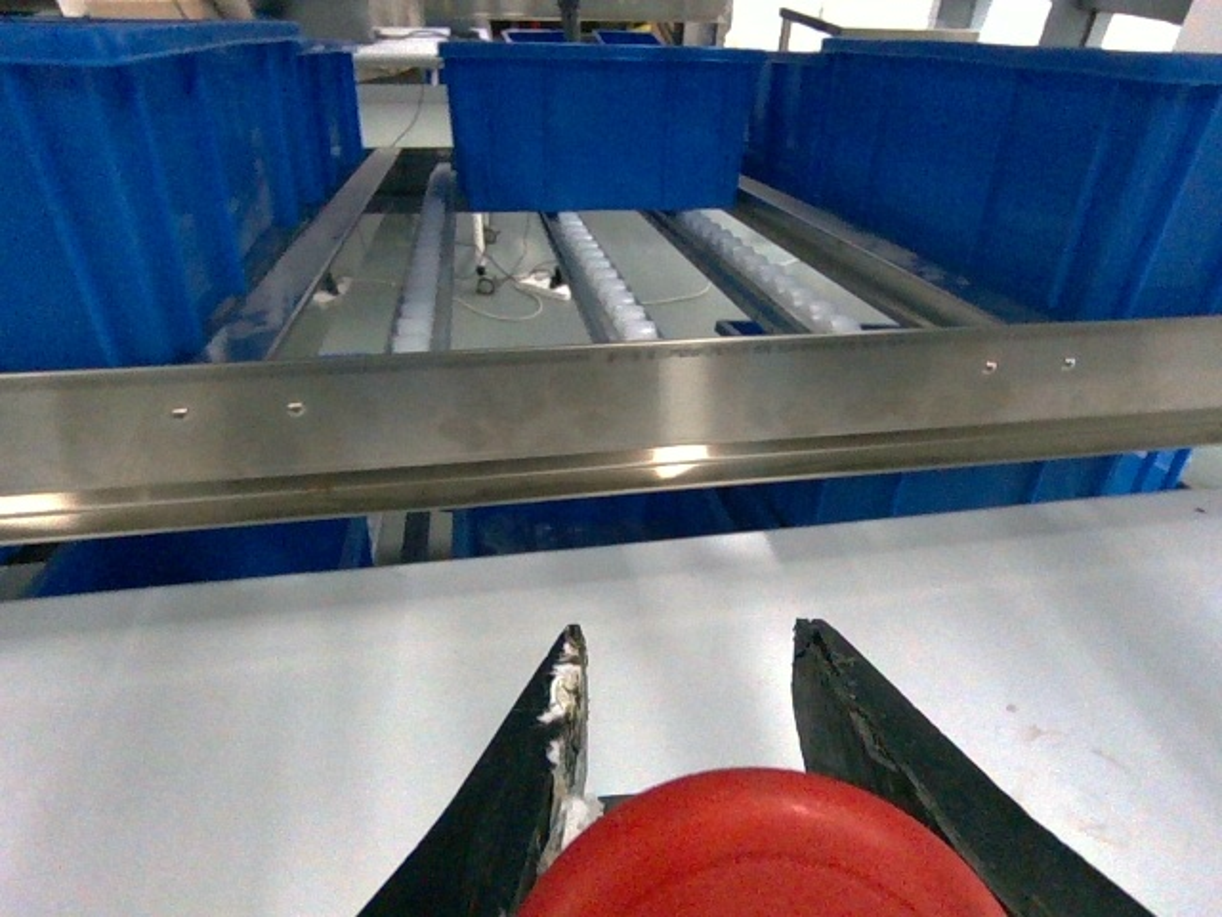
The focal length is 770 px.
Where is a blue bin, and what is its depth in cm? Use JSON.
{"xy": [562, 125], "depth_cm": 82.1}
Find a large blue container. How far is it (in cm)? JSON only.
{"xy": [146, 170], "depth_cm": 37.0}
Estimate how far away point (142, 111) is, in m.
0.358
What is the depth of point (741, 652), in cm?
48.2
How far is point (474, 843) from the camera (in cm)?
6.4
